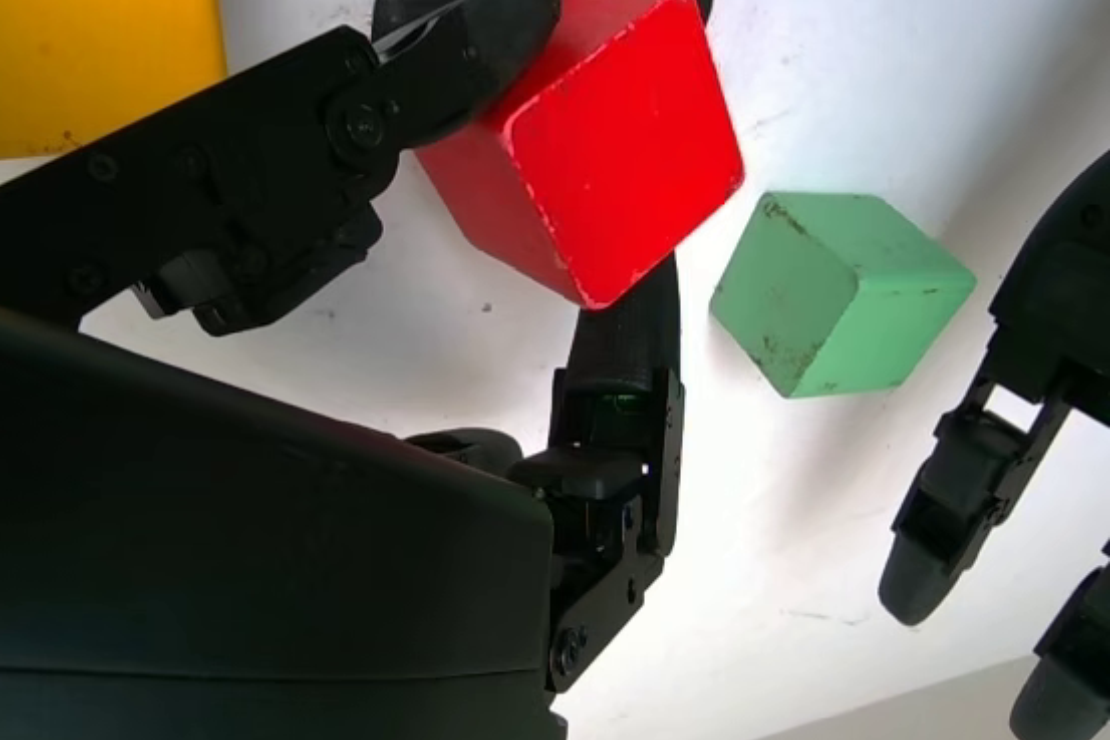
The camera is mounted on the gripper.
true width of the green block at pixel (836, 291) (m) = 0.07
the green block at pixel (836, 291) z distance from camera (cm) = 22
